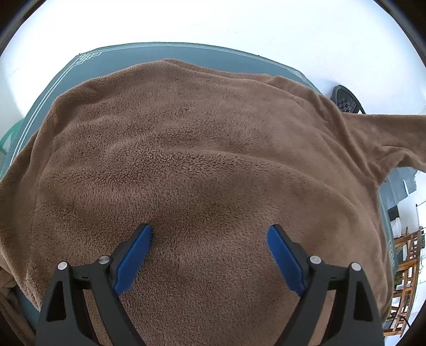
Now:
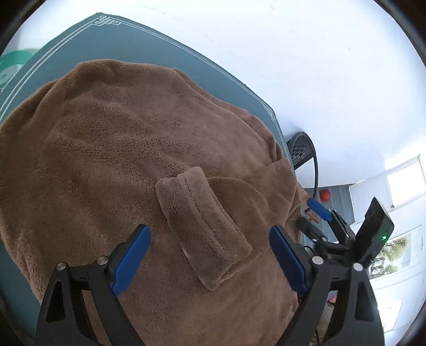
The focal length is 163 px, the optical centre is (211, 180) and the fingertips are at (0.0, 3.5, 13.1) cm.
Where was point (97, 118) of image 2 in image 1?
[85, 139]
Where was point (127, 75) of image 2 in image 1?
[109, 86]
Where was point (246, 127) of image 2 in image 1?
[276, 90]
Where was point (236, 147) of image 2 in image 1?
[272, 114]
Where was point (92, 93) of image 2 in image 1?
[78, 118]
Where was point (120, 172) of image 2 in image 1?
[113, 185]
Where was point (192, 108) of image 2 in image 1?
[200, 88]
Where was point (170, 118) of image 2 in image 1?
[173, 107]
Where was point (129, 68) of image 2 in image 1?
[109, 79]
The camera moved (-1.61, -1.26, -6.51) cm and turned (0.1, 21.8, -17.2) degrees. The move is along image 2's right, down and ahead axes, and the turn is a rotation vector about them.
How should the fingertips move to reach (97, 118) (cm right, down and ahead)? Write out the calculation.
Match in image 1: (85, 139)
Lens distortion: too large to triangulate
Depth ≈ 13.1 cm
Right of the camera ≈ -12.0 cm
Down from the camera ≈ -6.5 cm
Offset = (right, down, depth) - fingertips = (-12.0, -6.5, 13.1) - (0.0, 3.5, 13.1) = (-12.0, -10.0, 0.0) cm
Would closing now pinch that exact spot? no
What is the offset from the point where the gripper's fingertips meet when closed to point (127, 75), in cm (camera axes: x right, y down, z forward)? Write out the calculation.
Match in image 1: (109, 86)
Lens distortion: noticeable, but triangulation still works here
Without the rotation = (109, 86) rotated by (-0.1, -21.8, 17.2) degrees = (44, 5)
Disparity in x = 44 - 127 = -83 px
Pixels from centre = 44 - 211 = -167 px
Depth = (focal length * move right - pixels from centre * move ahead) / disparity = (163 * (-1.61) - (-167) * (-6.51)) / (-83) = (-262.43 - 1087.17) / (-83) = -1349.6 / (-83) = 16.3 cm
Right of the camera ≈ -11.3 cm
Down from the camera ≈ -14.1 cm
Offset = (right, down, depth) - fingertips = (-11.3, -14.1, 16.3) - (0.0, 3.5, 13.1) = (-11.3, -17.6, 3.2) cm
Would closing now pinch that exact spot? no
